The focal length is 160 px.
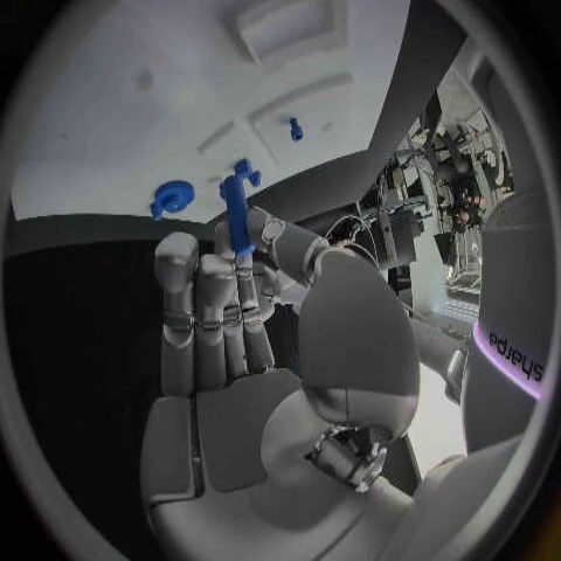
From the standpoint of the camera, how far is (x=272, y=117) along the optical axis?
12.9 centimetres

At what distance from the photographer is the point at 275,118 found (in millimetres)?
131

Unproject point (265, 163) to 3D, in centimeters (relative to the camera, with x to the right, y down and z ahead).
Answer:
(-1.6, -14.1, 21.1)

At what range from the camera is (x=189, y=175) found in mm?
179

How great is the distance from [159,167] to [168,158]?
0.017 meters

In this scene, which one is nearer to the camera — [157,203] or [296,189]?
[157,203]

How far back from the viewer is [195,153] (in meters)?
0.146

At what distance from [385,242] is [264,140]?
4.119ft

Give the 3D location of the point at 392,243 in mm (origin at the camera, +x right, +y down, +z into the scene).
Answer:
(894, -226, 1012)

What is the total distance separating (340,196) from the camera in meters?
0.485

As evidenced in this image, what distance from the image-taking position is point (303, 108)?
123 mm

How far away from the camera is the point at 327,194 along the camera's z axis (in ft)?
1.439

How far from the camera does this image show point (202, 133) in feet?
0.411

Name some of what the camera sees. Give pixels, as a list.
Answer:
- slim blue peg (237, 209)

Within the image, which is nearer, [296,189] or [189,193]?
[189,193]

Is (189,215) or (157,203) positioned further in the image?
(189,215)

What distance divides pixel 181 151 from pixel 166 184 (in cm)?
5.9

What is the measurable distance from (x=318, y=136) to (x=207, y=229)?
375 mm
